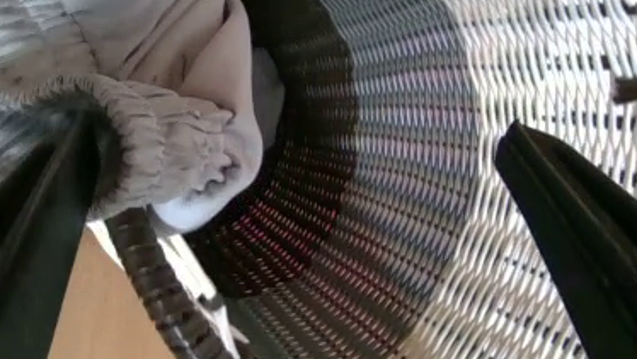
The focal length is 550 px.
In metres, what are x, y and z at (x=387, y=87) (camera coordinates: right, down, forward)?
(0.069, -0.093, 0.570)

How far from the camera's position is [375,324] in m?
0.536

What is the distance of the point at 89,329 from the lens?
0.639 metres

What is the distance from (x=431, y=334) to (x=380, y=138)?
0.671 feet

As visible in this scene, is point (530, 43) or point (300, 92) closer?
point (530, 43)

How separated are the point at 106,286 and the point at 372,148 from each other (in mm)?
353

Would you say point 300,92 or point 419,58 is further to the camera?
point 300,92

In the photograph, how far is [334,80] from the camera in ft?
2.079

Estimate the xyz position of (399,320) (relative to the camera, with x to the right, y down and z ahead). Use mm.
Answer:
(73, 130, 522)

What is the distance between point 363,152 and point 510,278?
215 mm

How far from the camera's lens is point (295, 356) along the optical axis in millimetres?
522

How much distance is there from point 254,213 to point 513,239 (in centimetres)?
34.0

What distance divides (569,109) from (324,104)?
11.83 inches

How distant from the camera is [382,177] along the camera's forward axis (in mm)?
595

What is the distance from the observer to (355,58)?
596 mm

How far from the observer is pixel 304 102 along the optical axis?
0.686 m

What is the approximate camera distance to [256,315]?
58.4 centimetres

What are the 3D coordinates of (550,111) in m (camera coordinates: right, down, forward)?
(0.171, -0.051, 0.428)

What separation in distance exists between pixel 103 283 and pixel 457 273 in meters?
0.405

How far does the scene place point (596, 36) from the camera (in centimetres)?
37.5
